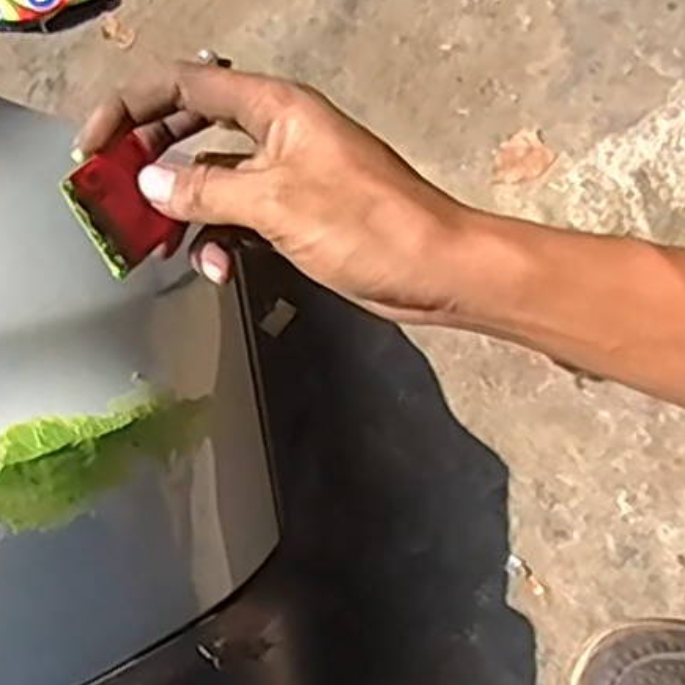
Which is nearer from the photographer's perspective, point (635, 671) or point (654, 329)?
point (654, 329)

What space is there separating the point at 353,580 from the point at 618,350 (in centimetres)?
27.2

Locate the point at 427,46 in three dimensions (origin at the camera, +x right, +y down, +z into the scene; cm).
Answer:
(6.2, -22.4, 71.8)

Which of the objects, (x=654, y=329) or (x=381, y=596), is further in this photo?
(x=381, y=596)

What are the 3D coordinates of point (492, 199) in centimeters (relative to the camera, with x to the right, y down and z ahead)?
(10.6, -10.3, 68.1)

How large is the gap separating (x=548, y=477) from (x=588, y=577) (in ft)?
0.216

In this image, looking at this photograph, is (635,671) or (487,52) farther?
(487,52)

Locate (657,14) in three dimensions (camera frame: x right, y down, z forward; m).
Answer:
(0.224, -0.235, 0.699)

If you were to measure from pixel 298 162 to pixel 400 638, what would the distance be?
13.35 inches

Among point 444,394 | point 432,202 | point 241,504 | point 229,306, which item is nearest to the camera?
point 432,202

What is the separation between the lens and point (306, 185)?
339 millimetres

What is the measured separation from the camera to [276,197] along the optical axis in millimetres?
337

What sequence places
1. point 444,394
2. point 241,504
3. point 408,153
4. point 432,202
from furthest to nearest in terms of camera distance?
1. point 408,153
2. point 444,394
3. point 241,504
4. point 432,202

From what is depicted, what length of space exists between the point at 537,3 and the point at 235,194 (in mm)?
450

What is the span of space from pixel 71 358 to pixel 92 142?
0.326ft

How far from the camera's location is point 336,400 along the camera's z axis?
0.612 m

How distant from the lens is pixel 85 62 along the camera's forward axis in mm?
696

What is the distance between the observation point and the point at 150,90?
1.173 ft

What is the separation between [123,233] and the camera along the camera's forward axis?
1.180 feet

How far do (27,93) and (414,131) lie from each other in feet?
0.958

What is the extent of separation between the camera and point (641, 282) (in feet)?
1.125

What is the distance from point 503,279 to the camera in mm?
343

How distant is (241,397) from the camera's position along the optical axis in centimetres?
54.4
